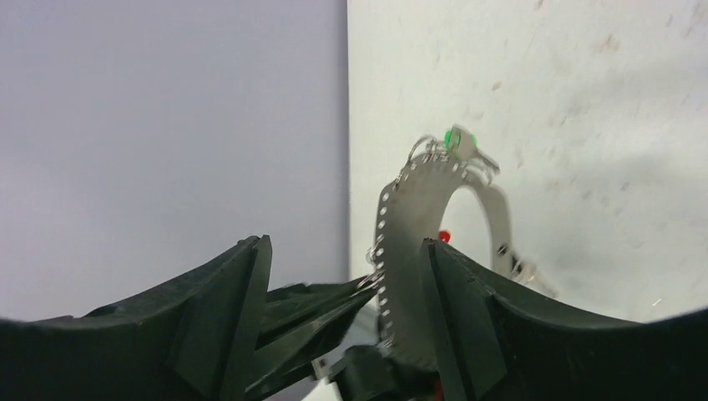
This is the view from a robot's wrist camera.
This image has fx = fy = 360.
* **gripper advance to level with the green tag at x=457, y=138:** 118 mm.
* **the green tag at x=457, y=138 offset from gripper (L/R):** Right 79 mm.
